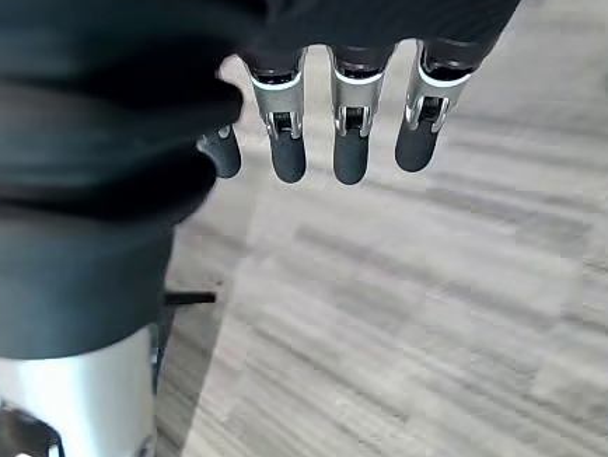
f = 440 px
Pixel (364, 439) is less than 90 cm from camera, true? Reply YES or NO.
YES.
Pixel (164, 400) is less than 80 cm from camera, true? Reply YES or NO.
NO.
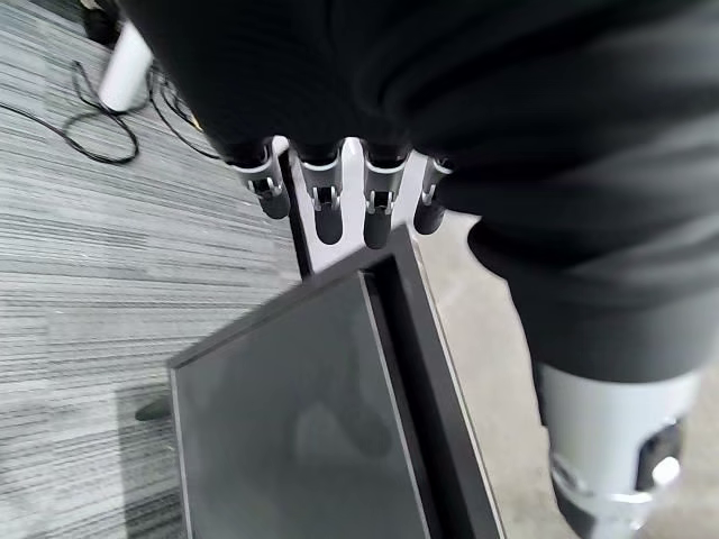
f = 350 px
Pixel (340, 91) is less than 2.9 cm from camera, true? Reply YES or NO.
NO.
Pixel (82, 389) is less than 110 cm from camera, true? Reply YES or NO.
YES.
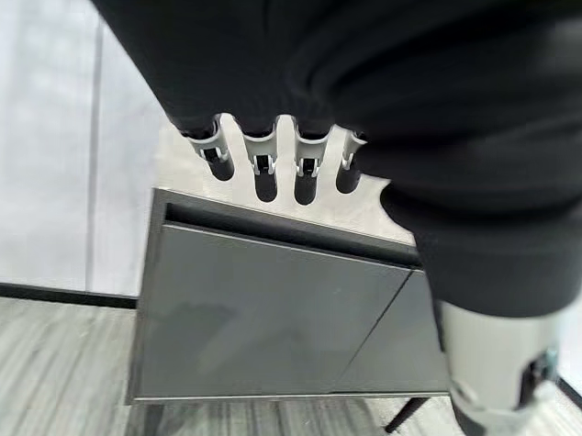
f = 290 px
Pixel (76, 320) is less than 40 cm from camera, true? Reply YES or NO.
NO.
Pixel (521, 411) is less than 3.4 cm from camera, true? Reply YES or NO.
NO.
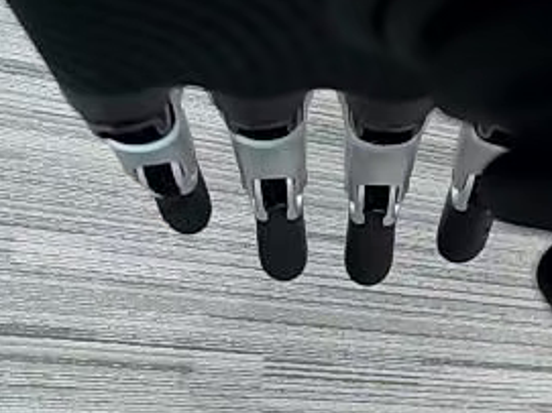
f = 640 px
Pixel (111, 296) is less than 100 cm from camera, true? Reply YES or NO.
YES.
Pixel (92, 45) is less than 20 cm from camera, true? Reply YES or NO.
YES.
